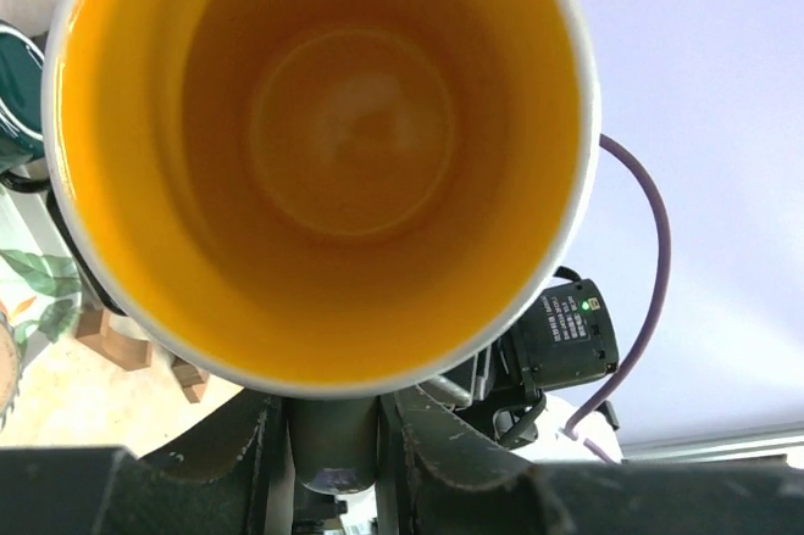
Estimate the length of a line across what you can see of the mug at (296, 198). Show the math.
Physical size ≈ 8.1 cm
Endpoints: (56, 198), (586, 198)
Apparent size = 586 − 56 = 530 px
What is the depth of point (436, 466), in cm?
6.7
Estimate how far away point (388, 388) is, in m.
0.08
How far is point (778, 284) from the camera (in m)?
0.73
